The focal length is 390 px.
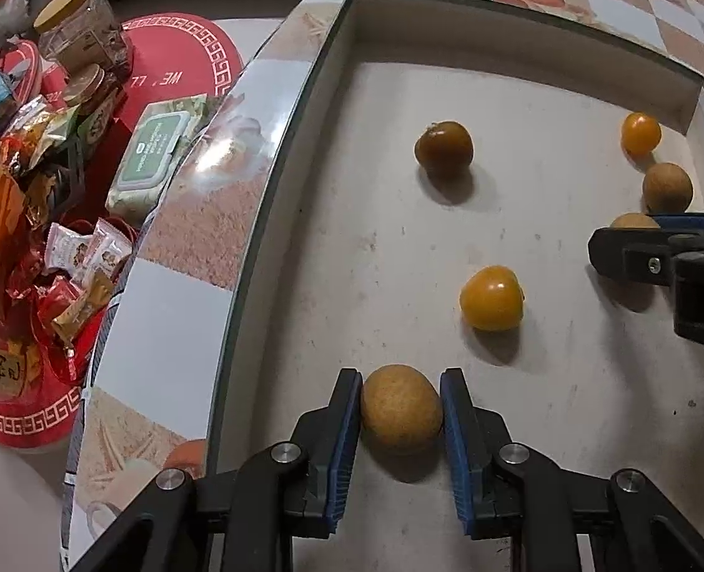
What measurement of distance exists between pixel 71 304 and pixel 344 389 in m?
0.35

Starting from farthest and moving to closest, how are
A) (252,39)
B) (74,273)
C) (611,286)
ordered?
(252,39) → (74,273) → (611,286)

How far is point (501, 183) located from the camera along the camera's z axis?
0.15 meters

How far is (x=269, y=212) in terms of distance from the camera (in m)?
0.12

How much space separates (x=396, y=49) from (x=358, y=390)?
0.17 m

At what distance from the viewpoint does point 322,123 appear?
15.9cm

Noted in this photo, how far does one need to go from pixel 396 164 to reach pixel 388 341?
73mm

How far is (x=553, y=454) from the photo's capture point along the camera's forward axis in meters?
0.11

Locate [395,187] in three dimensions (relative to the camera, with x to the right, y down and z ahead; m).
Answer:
(0.017, -0.040, 0.150)

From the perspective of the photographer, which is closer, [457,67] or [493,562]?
[493,562]

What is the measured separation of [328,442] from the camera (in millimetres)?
85

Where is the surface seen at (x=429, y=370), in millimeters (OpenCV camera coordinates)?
(26, 29, 127)

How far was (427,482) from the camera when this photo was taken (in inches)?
4.57

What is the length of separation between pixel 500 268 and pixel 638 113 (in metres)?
0.12

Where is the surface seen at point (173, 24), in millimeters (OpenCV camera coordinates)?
(-332, -450, 510)

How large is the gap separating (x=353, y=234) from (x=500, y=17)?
0.14 meters

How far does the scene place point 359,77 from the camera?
17.2 centimetres

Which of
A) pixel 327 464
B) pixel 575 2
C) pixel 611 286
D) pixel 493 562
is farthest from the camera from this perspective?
pixel 575 2

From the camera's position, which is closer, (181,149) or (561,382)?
(561,382)

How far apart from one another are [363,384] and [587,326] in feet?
0.28

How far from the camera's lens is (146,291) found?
0.15 meters

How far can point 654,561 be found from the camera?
3.7 centimetres

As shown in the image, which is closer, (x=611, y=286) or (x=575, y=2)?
(x=611, y=286)
